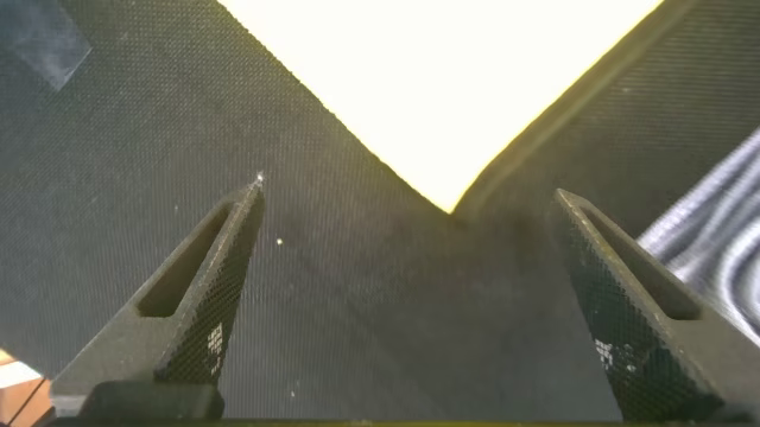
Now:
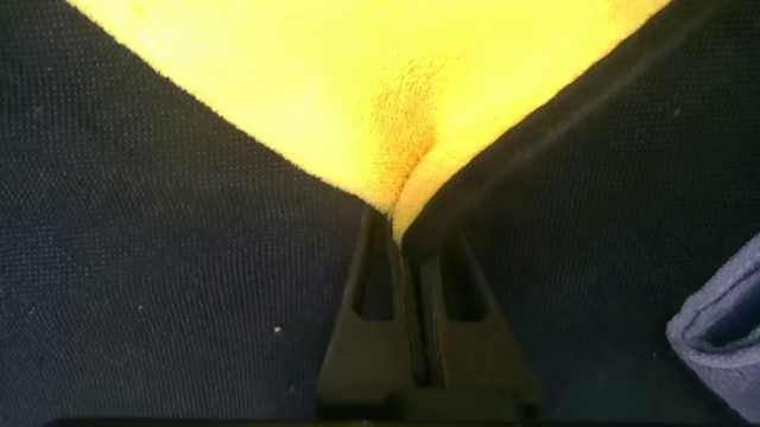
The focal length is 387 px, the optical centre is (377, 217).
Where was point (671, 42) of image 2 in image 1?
[643, 43]
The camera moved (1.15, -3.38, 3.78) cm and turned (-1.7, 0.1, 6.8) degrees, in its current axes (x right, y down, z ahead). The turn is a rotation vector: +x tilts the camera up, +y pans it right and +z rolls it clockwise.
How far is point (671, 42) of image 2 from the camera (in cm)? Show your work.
In image 1: (643, 43)
Lens distortion: small
Without the rotation = (643, 43) rotated by (1.7, -0.1, -6.8) degrees = (623, -2)
Disparity in x = 623 - 671 = -48 px
Pixels from centre = 623 - 377 = 246 px
Depth = (focal length × move right - pixels from centre × move ahead) / disparity = (387 × 1.15 - 246 × 3.78) / (-48) = (445.05 - 929.88) / (-48) = -484.83 / (-48) = 10.1 cm
